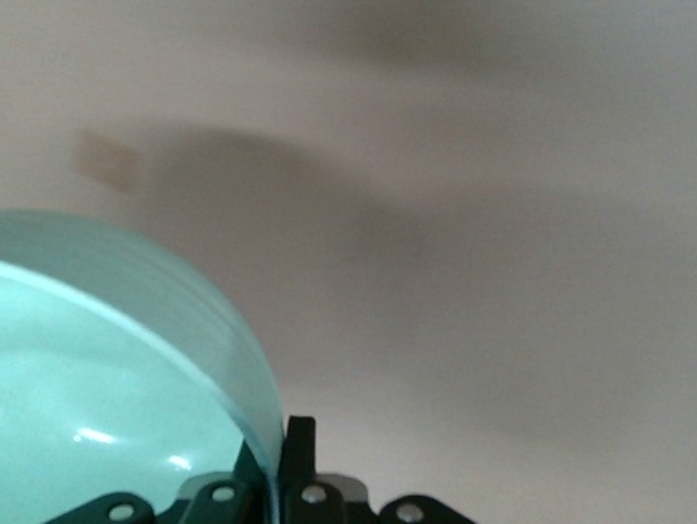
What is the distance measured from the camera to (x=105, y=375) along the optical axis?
0.190 m

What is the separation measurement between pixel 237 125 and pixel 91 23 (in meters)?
0.073

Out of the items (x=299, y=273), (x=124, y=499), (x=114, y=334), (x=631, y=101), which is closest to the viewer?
(x=124, y=499)

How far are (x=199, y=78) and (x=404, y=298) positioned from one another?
135mm

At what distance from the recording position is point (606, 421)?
29.3 centimetres

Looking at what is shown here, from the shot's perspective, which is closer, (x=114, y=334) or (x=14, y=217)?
(x=14, y=217)

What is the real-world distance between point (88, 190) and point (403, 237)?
152 mm

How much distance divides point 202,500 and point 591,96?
0.192 metres

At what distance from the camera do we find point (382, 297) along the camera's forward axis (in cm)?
27.7

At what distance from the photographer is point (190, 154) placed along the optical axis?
10.02 inches

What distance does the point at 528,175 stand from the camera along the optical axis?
0.236 metres

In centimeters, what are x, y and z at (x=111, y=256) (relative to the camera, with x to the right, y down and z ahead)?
(-5.3, -0.1, 12.6)

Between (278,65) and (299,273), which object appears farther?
(299,273)

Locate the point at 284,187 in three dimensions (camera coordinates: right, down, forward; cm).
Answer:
(-2.8, -3.3, 25.6)

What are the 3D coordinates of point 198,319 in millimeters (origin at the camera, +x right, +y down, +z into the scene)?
(-34, 13, 128)

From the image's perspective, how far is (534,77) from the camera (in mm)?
217

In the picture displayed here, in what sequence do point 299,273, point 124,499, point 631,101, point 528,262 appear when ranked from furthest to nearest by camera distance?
1. point 299,273
2. point 528,262
3. point 631,101
4. point 124,499

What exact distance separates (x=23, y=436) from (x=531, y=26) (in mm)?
226

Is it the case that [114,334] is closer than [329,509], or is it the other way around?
[329,509]

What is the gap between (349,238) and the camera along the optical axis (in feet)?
0.866

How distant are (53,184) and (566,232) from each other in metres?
0.238

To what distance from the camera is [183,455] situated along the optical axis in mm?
196

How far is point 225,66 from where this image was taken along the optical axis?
232mm
